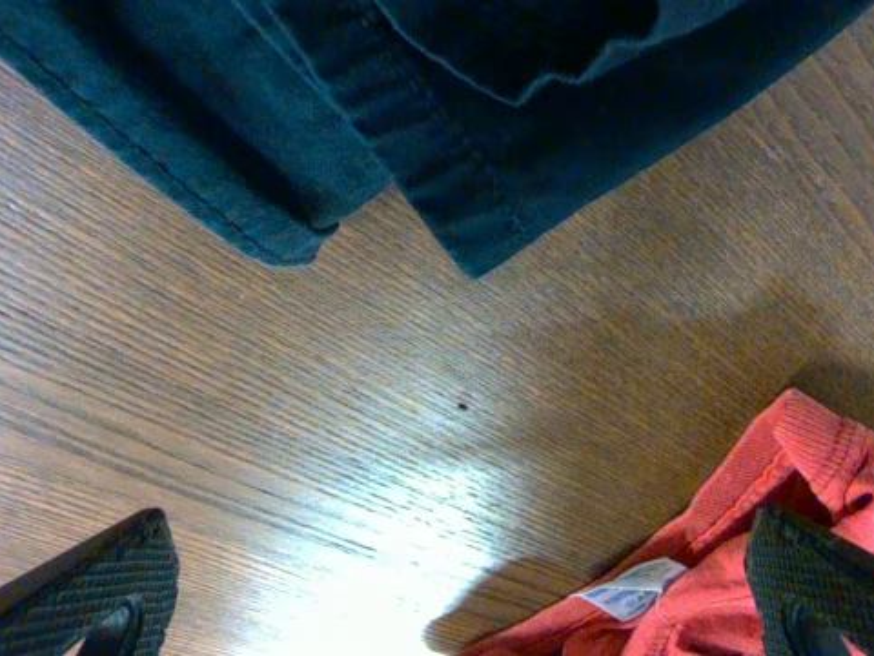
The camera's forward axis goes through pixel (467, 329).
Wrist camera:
Suppose the fingertips of the gripper sit at the origin. Along the camera axes, x right, y forward, z up, where is the small white label, in centimeters?
(5.5, 10.8, -5.8)

